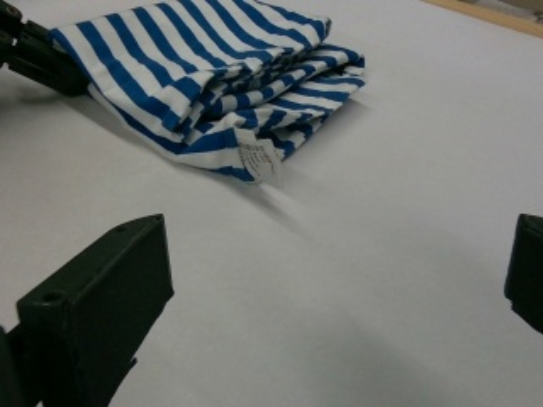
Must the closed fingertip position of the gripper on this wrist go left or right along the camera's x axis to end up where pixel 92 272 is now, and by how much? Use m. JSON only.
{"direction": "left", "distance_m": 0.050}

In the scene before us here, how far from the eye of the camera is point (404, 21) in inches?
12.92

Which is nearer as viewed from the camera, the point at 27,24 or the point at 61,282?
the point at 61,282

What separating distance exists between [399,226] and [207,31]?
190 millimetres

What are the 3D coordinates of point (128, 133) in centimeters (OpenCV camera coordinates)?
(-8.4, -4.2, 22.5)

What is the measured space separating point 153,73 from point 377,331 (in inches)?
7.43

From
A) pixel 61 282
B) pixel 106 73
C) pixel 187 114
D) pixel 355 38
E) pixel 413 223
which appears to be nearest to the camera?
pixel 61 282

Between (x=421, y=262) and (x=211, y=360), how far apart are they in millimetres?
96

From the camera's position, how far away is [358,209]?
180 mm

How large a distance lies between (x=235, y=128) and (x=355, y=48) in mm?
170

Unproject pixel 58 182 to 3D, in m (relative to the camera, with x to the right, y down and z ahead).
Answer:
(-0.109, -0.011, 0.199)

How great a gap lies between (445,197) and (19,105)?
0.262 metres

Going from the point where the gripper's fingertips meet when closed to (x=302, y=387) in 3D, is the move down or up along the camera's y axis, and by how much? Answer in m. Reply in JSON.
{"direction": "down", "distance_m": 0.058}

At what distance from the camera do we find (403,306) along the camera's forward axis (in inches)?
5.73

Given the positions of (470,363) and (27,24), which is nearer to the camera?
(470,363)

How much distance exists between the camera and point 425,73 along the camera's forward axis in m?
0.266

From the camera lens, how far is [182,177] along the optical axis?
0.199 m

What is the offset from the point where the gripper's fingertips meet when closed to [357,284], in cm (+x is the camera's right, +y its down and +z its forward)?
(1.7, 2.8, 4.2)

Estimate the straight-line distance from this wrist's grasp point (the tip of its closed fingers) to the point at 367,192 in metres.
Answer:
0.083

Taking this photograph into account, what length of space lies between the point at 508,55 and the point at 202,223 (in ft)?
0.928

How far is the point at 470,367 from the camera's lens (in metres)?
0.128

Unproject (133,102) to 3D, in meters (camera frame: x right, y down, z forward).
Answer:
(-0.076, -0.056, 0.212)

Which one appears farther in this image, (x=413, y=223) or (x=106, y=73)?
(x=106, y=73)

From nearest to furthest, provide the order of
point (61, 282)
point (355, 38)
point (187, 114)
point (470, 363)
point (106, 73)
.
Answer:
point (61, 282) < point (470, 363) < point (187, 114) < point (106, 73) < point (355, 38)

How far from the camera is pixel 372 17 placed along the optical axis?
0.334 metres

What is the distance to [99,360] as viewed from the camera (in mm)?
66

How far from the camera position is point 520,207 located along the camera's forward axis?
0.581 ft
